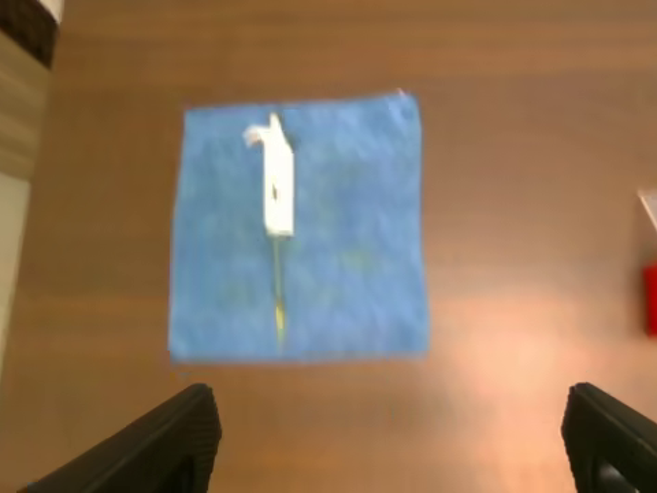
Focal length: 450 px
Q1. How far should the pipette at <277, 185> move left/right, up/down and forward/back, in the camera's frame, to reach where the blue cloth at <349, 247> is?
A1. Right 3.3 inches, down 2.8 inches, forward 0.1 inches.

Q2. Based on the photo, is the blue cloth at <349, 247> narrow enough to grip with fingers that open to 6.5 inches? Return a boolean.
A2. False

